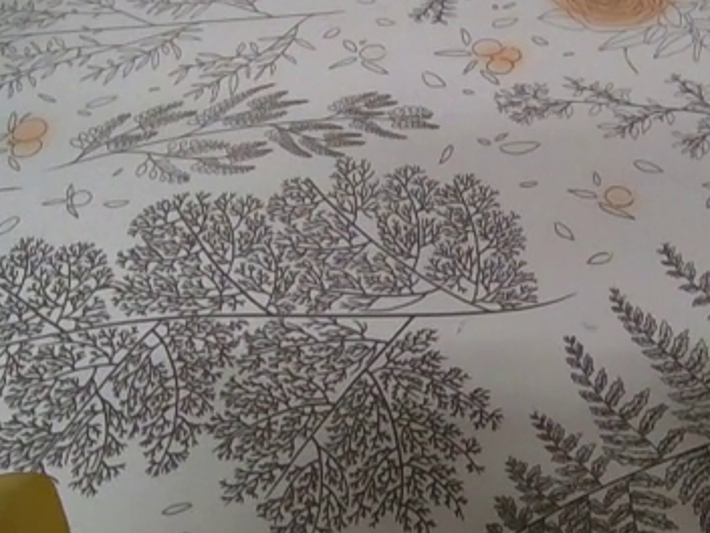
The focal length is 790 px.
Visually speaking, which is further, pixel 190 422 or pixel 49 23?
pixel 49 23

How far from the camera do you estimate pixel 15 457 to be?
185 millimetres

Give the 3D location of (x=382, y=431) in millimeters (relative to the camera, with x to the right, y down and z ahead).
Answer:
(6, 36, 176)

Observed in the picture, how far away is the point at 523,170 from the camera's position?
214 millimetres

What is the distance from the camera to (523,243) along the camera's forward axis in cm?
20.0

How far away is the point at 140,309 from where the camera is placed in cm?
20.3

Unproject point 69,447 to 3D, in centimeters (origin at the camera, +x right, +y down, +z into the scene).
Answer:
(-6.2, 3.9, 18.4)

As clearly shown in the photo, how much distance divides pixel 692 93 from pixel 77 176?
182mm

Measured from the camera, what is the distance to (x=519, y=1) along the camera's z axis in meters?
0.259

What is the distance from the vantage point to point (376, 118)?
0.233 m

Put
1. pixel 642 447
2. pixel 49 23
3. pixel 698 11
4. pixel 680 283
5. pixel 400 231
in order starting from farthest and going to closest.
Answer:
pixel 49 23, pixel 698 11, pixel 400 231, pixel 680 283, pixel 642 447

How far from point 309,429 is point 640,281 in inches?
3.41

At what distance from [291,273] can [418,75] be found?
0.263 ft

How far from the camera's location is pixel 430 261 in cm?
20.1

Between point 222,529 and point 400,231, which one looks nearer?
point 222,529

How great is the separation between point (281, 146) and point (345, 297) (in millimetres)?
58

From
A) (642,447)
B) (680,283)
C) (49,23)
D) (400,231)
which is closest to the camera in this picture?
(642,447)

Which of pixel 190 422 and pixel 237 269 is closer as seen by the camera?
pixel 190 422

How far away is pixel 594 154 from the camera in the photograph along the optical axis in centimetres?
21.5

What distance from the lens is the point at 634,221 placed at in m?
0.200

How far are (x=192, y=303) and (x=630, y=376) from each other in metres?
0.107

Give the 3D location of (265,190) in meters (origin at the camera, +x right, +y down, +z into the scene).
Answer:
(-0.024, -0.021, 0.222)

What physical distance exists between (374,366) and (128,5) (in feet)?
0.563
